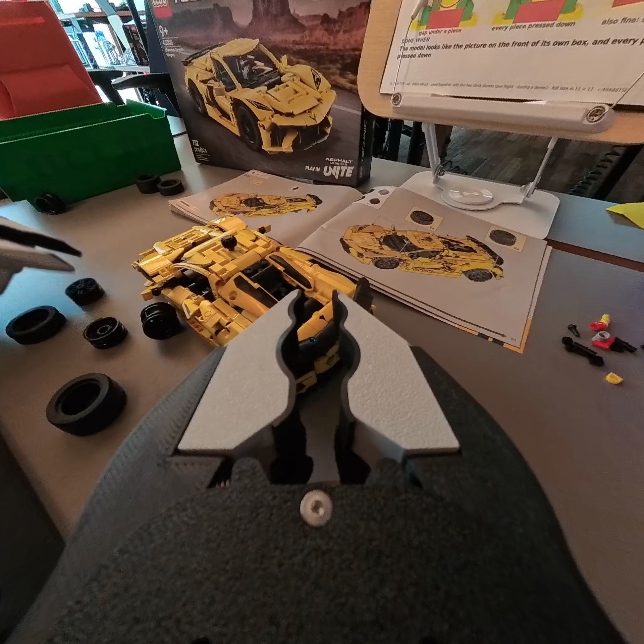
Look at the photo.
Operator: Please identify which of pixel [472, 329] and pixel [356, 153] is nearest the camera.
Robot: Pixel [472, 329].
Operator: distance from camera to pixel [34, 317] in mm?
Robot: About 282 mm from the camera.
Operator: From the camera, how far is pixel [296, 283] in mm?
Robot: I'd say 227 mm.
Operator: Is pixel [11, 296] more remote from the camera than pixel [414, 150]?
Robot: nope
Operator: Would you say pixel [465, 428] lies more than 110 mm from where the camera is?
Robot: nope
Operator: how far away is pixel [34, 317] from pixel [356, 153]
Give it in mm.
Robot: Roughly 473 mm in a straight line.
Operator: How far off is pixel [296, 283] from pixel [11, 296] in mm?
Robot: They're about 360 mm apart.
